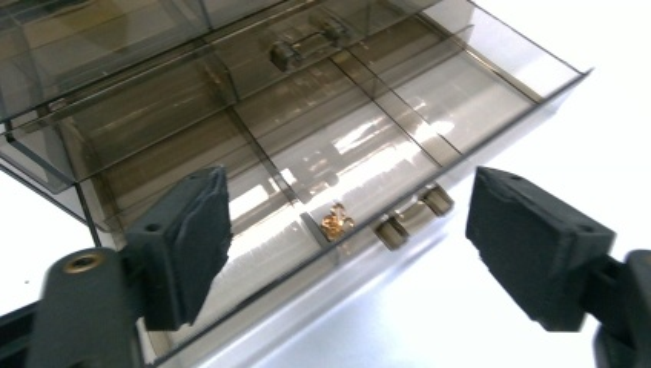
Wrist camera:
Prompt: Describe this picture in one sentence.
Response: A black two-fingered gripper is held over a see-through, smoky plastic organizer with a small shiny gold-coloured item inside, on a white surface.

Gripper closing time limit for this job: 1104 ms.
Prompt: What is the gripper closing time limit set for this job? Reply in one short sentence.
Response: The gripper closing time limit is 1104 ms.

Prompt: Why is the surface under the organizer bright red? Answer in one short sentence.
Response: The surface isn't red, it's white.

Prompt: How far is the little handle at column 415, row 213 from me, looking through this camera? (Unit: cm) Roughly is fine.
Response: That's 14 cm.

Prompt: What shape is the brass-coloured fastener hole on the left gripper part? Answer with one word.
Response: Round

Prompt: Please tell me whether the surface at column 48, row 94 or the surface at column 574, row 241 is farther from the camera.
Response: The surface at column 48, row 94 is further.

